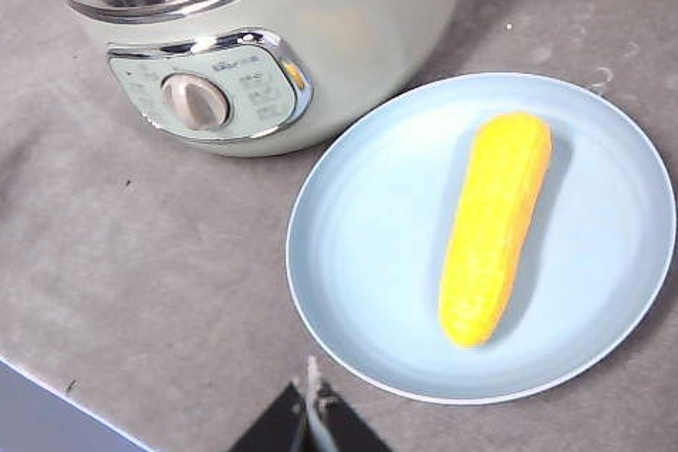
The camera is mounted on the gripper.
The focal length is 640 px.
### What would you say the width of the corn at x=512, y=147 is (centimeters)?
Approx. 3 cm

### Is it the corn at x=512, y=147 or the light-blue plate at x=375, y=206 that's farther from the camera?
The light-blue plate

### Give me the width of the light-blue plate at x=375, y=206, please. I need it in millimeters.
Approx. 200 mm

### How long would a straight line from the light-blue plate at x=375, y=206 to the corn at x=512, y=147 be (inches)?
Approx. 4 in

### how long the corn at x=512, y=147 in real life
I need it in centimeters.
Approx. 13 cm

